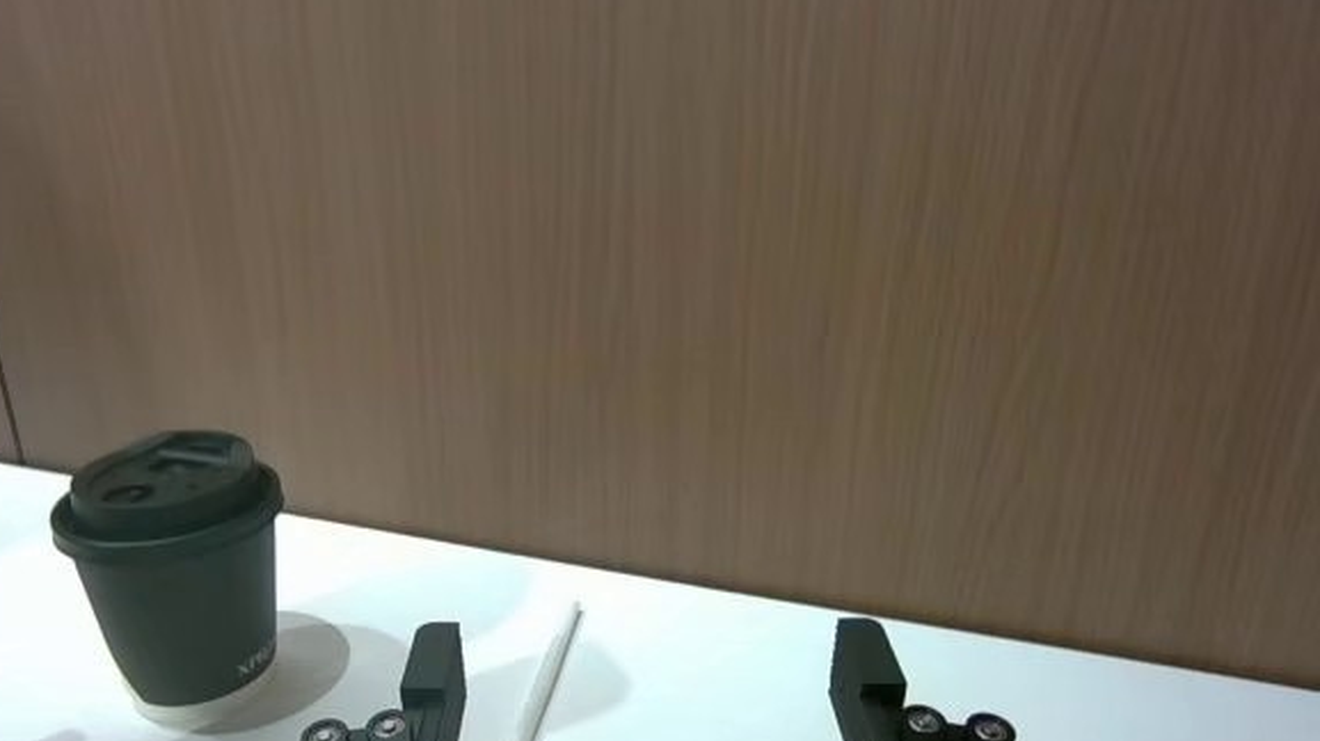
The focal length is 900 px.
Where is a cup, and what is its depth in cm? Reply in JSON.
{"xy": [163, 524], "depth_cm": 34.1}
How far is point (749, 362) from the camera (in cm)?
44.5
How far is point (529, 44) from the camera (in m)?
0.421
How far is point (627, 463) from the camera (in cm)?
48.7
